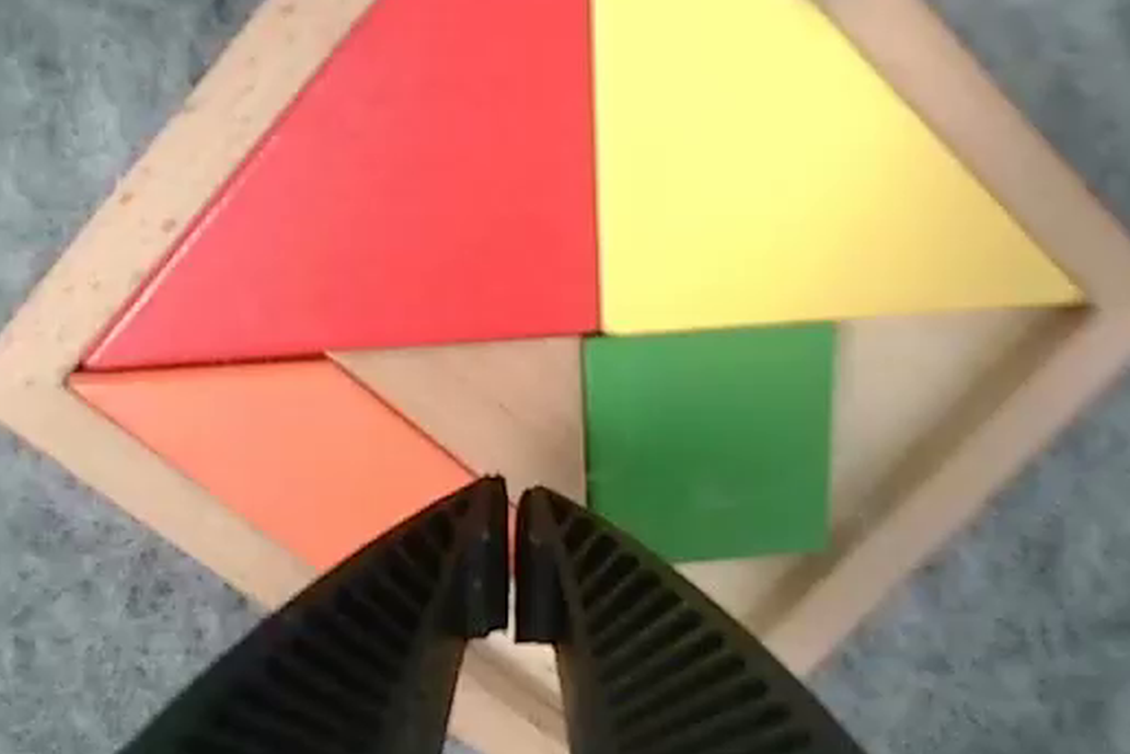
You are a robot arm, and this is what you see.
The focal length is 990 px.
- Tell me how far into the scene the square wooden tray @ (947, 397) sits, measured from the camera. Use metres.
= 0.154
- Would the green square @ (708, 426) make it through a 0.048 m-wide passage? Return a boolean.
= true
